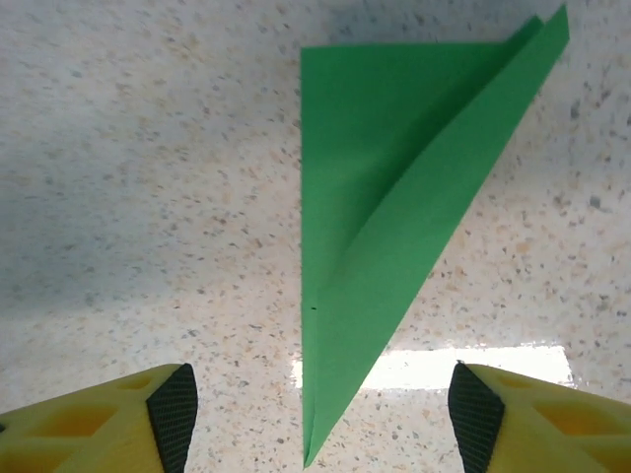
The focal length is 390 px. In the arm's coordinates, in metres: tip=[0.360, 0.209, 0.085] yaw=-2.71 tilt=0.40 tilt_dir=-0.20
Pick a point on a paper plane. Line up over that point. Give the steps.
Paper plane: at (394, 227)
Going straight down, the gripper lands at: (379, 283)
Offset right in the image ≈ 0.006 m
Offset up in the image ≈ 0.025 m
Image right, in the arm's axes = (cos(yaw), sin(yaw)) = (cos(-2.71), sin(-2.71)) = (-0.908, -0.418)
Image up, in the arm's axes = (-sin(yaw), cos(yaw)) = (0.418, -0.908)
Move = offset right · image right + offset up · image up = 0.006 · (-0.908, -0.418) + 0.025 · (0.418, -0.908) = (0.005, -0.025) m
New position = tip + move = (0.360, 0.209) + (0.005, -0.025) = (0.365, 0.184) m
Length of the move = √(0.005² + (-0.025)²) = 0.025 m
Lined up before moving (within 0.02 m)? 0.025 ≥ 0.02, so no
